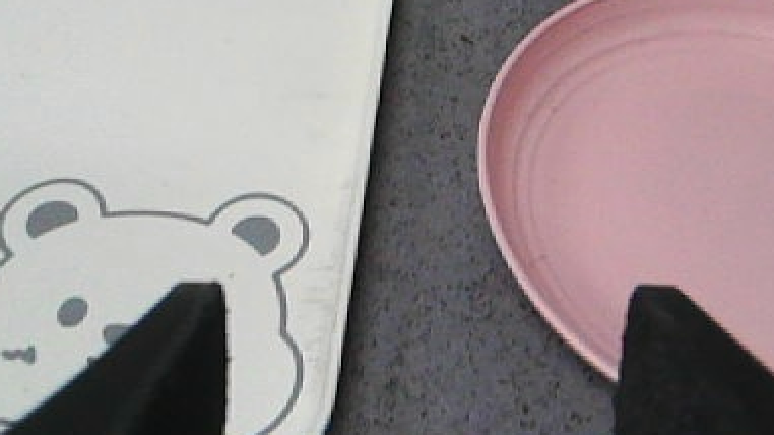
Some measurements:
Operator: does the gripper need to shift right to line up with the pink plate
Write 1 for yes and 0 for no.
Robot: 1
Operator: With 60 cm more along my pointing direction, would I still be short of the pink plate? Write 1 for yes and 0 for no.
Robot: 0
